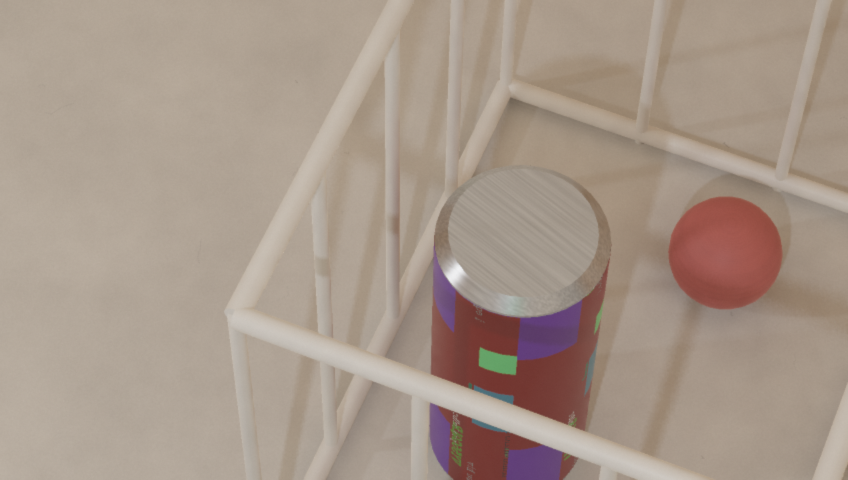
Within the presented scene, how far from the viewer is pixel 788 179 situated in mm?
885

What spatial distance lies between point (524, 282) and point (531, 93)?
0.20m

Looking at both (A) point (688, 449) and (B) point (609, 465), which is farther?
(A) point (688, 449)

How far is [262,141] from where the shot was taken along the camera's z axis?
901mm

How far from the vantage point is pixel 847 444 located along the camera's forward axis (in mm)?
633

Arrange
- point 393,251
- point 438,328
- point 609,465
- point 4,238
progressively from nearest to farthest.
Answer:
point 609,465
point 438,328
point 393,251
point 4,238

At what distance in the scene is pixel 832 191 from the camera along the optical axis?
2.896 feet

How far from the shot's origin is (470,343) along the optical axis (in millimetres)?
738

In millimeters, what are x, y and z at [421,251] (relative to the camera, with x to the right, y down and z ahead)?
(-1, 4, 868)

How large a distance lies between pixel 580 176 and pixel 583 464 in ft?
0.39

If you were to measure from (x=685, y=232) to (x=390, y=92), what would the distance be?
15.4cm

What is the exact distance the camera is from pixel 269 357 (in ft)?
2.80

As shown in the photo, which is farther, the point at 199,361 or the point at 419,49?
the point at 419,49

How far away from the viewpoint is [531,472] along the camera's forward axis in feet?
2.64

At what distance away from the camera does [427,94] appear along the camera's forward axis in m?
0.91

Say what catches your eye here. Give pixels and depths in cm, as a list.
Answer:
- can [516,315]: 71.4 cm

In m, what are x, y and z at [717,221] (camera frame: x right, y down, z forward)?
(0.101, -0.006, 0.839)

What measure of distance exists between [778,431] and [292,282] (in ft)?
0.59
